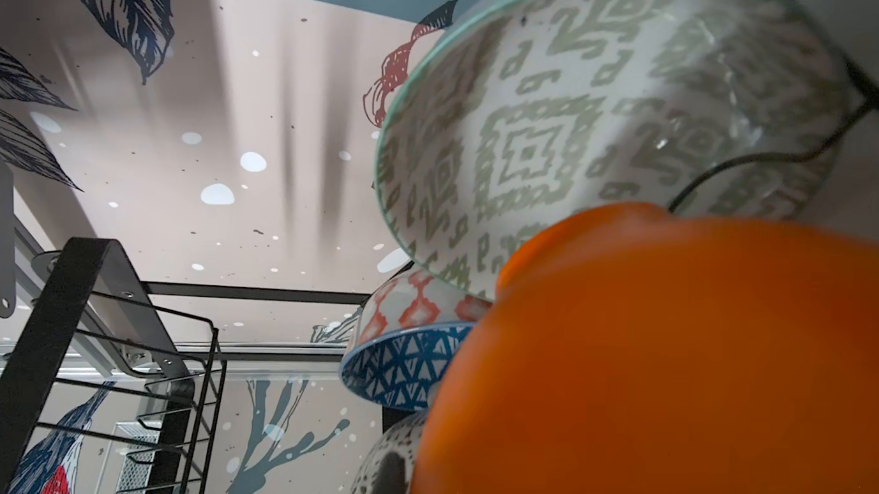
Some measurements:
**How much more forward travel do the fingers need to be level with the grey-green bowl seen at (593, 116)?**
90 mm

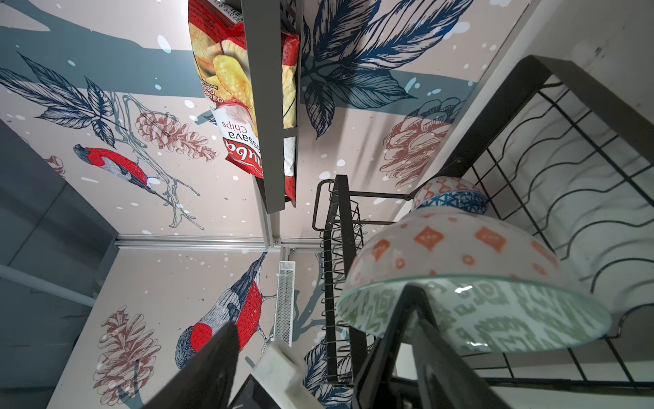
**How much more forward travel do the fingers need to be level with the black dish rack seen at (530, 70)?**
240 mm

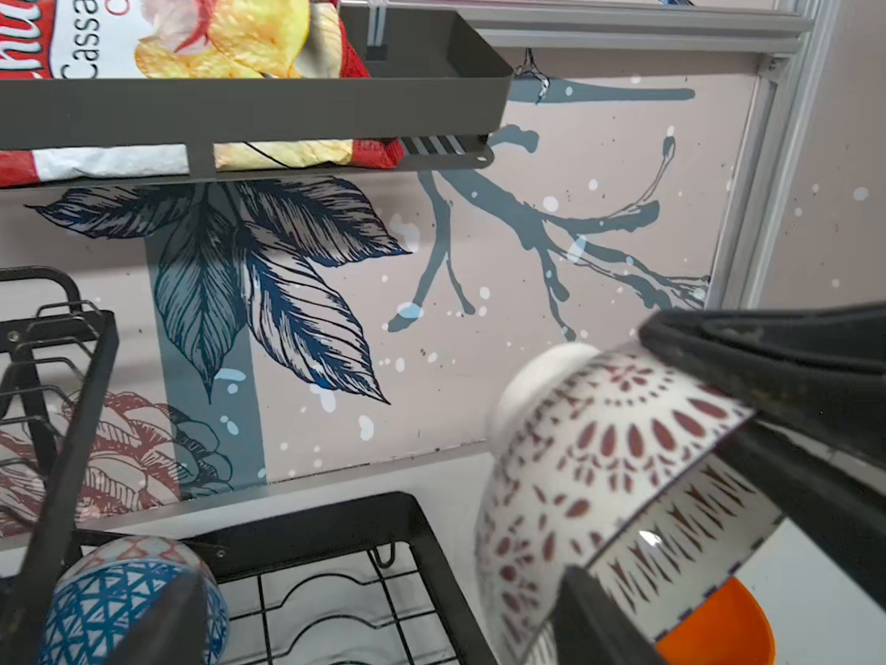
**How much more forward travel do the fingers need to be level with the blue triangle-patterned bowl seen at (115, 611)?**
131 mm

